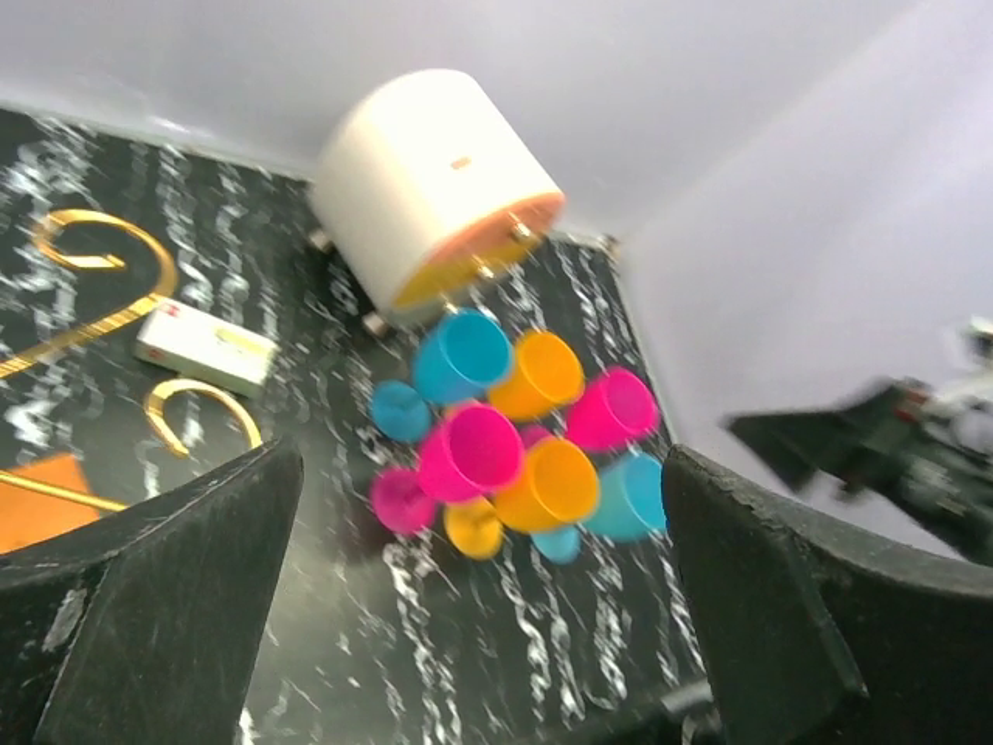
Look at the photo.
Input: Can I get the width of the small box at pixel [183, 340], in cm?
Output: 6.2 cm
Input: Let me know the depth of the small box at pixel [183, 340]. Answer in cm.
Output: 56.8 cm
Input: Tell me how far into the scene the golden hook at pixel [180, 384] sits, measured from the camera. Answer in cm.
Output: 58.2 cm
